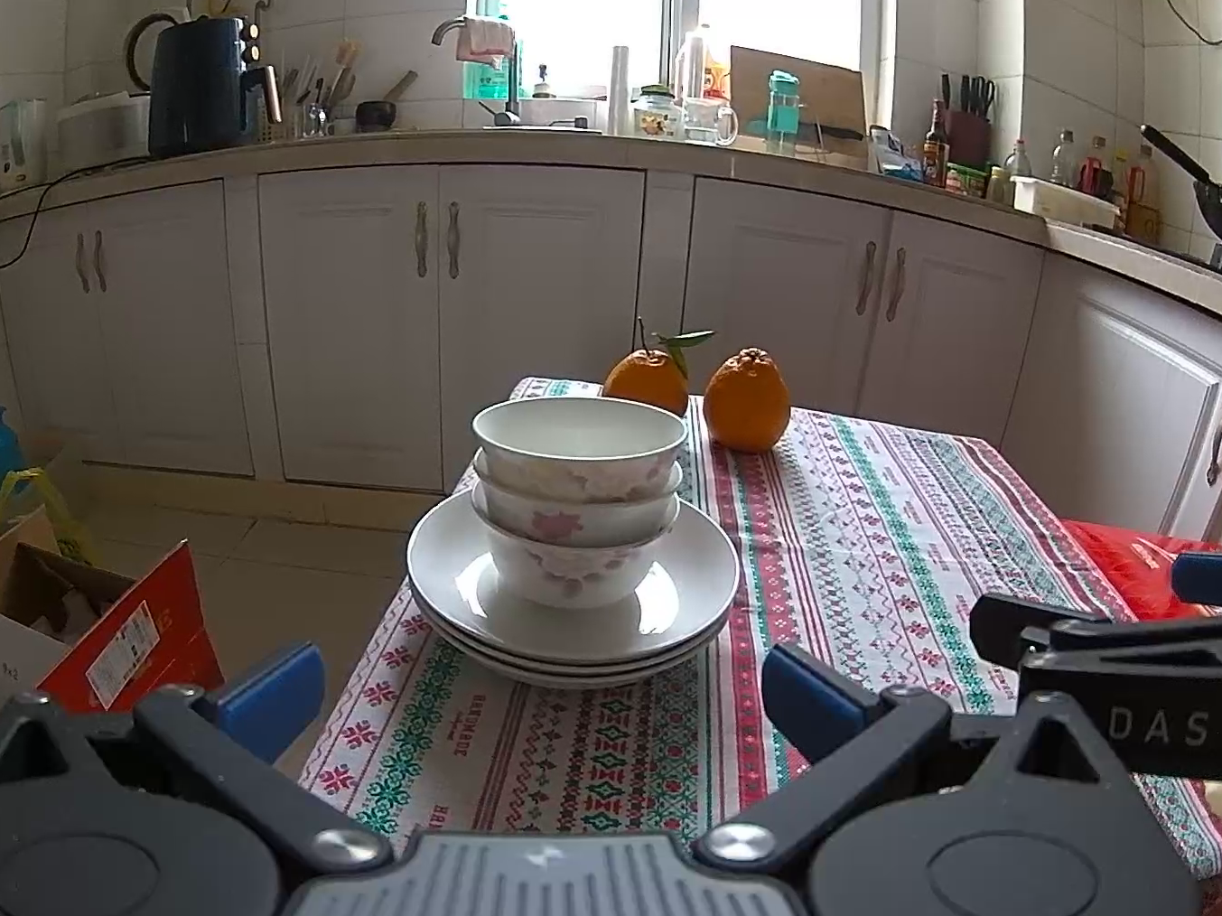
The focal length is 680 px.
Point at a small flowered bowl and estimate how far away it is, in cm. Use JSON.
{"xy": [558, 576], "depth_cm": 33.1}
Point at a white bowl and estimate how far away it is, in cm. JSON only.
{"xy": [583, 466], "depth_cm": 30.2}
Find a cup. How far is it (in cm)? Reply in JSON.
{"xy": [713, 124], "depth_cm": 116.1}
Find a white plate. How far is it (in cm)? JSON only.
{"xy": [688, 589], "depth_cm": 37.1}
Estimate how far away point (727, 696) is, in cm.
33.6
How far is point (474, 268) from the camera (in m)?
1.206
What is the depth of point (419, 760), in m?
0.291
